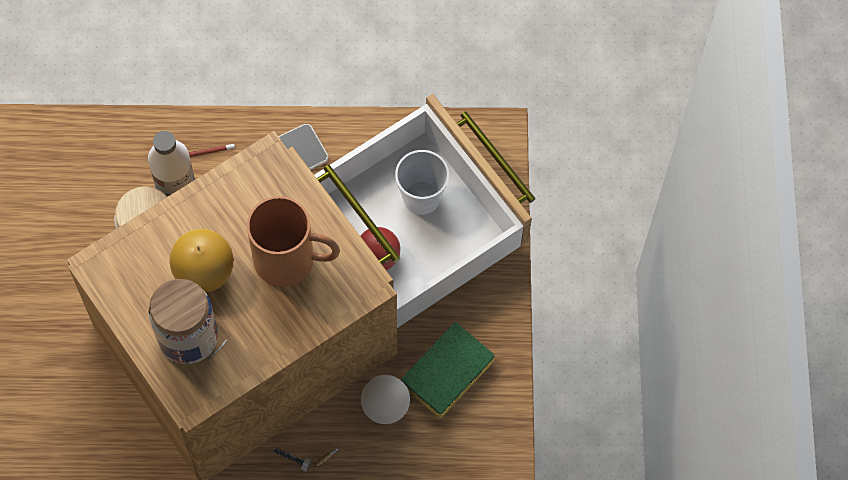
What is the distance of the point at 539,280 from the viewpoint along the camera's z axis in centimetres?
345.8

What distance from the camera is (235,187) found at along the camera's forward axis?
8.298 ft

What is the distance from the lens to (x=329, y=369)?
2.555m

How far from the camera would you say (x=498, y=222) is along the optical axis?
8.964ft

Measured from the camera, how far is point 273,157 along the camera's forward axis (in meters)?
2.546

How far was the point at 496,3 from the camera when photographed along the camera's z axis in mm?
3675

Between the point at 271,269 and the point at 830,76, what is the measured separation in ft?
5.147

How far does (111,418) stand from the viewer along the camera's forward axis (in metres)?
2.647

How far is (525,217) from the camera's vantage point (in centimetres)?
265.5

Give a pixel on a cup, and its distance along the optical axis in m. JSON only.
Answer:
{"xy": [422, 180], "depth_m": 2.760}

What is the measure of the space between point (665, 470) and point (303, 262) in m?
0.888

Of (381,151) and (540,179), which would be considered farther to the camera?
(540,179)

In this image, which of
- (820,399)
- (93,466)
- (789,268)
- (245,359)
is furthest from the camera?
(820,399)

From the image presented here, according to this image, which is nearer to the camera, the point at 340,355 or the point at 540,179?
the point at 340,355

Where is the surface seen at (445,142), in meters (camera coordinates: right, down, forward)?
(0.030, -0.138, 2.736)

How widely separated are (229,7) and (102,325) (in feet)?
4.118

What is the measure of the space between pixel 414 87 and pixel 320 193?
1.106m

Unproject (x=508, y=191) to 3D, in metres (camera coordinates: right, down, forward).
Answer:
(0.117, -0.067, 2.669)

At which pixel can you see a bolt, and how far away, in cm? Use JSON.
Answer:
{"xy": [300, 461], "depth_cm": 261.3}
